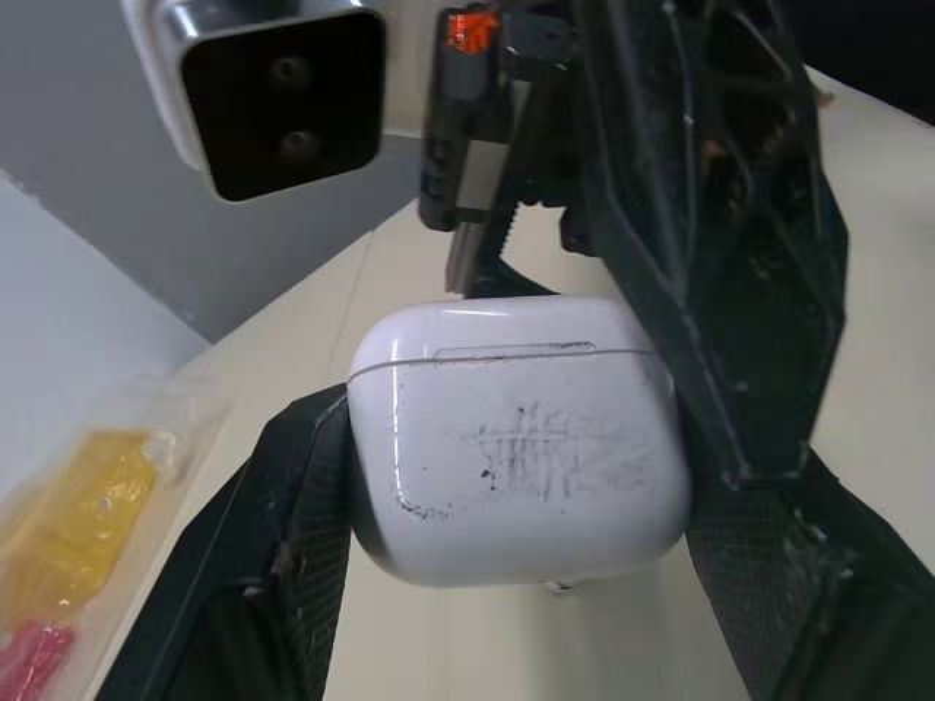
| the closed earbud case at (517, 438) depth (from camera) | 7.7 cm |
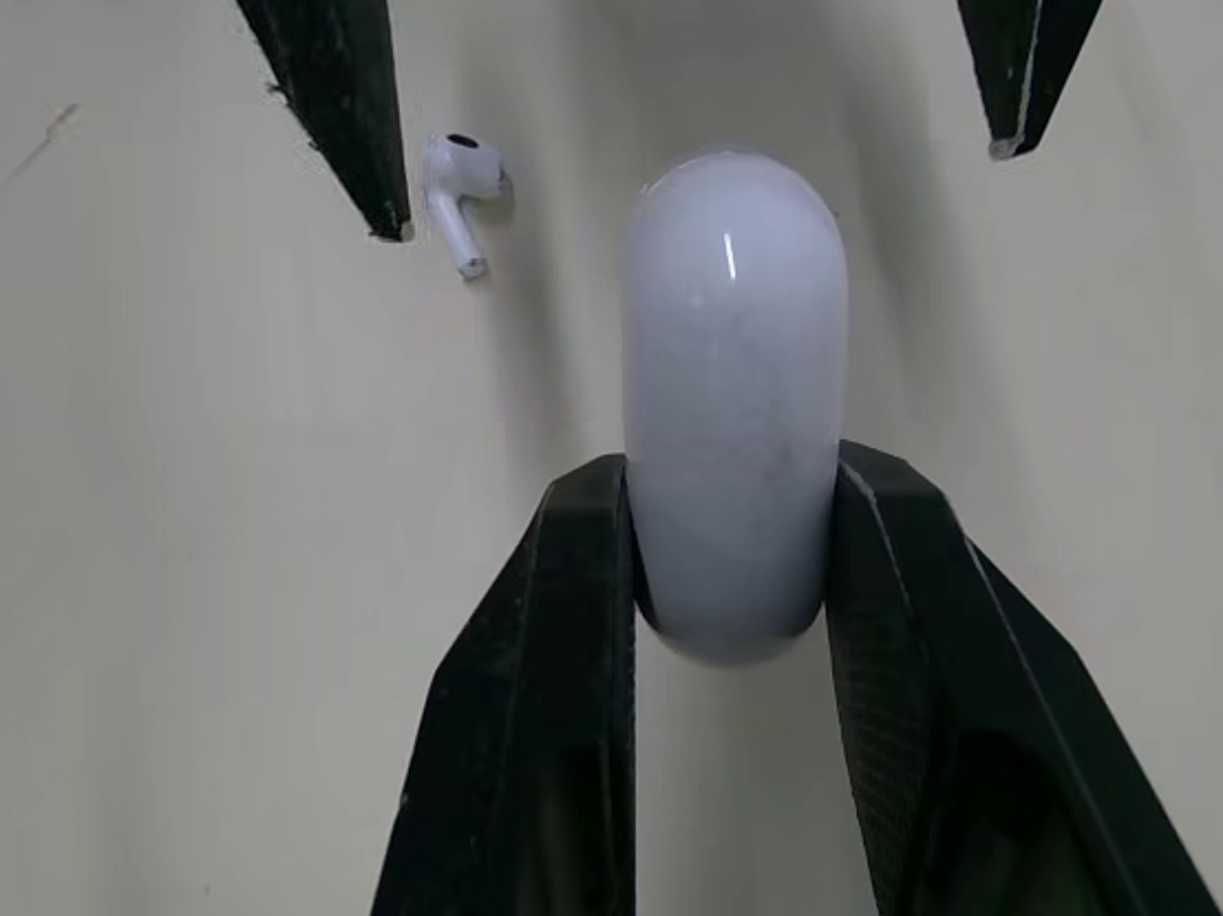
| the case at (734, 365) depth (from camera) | 7.6 cm |
